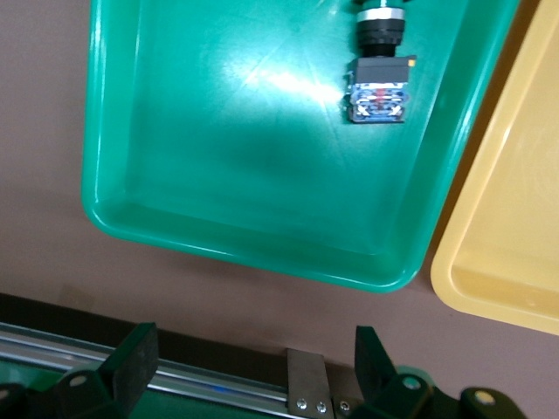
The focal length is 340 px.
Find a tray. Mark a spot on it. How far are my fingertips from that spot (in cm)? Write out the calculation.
Where the fingertips would meet: at (259, 333), depth ≈ 16.4 cm
Tray: at (224, 153), depth ≈ 25.2 cm
Forward = object depth - fingertip depth = 25.2 - 16.4 = 8.8 cm
Right of the fingertips ≈ -3.2 cm
Down from the fingertips ≈ -10.3 cm
Straight-line distance = √(forward² + right² + down²) = √(8.8² + (-3.2)² + (-10.3)²) = 13.9 cm
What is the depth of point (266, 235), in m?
0.27
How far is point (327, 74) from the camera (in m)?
0.23
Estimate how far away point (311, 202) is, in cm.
26.0
